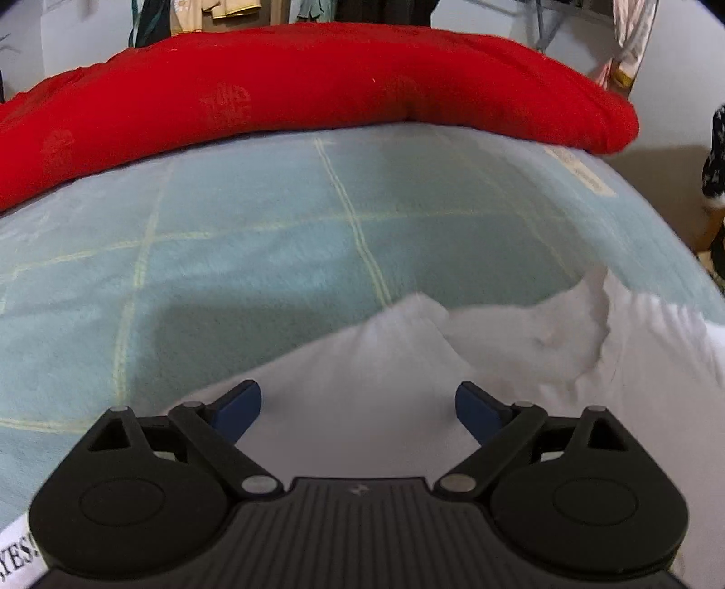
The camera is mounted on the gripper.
(1) How far does the camera sit from the point at [273, 370]?
A) 0.229 m
B) 0.156 m
Solution: B
(2) Let me check the distance from the pale blue-green bedspread at [254, 254] to the long red bolster at [317, 86].
A) 0.049 m
B) 0.232 m
C) 0.107 m
Solution: B
(3) The pale blue-green bedspread at [254, 254] is how far from the camera?
A) 0.078 m
B) 0.214 m
C) 0.048 m
D) 0.129 m
Solution: B
(4) Checking: how far is the point at [566, 329] from my camera right now?
A) 0.275 m
B) 0.190 m
C) 0.398 m
D) 0.577 m
Solution: B
(5) What is the direct line distance between the point at [202, 83] and the point at [244, 207]?
A) 0.560 m
B) 0.185 m
C) 0.322 m
Solution: B
(6) So how much further back is the point at [567, 331] than the point at [80, 430], then?
A) 0.065 m
B) 0.030 m
Solution: A
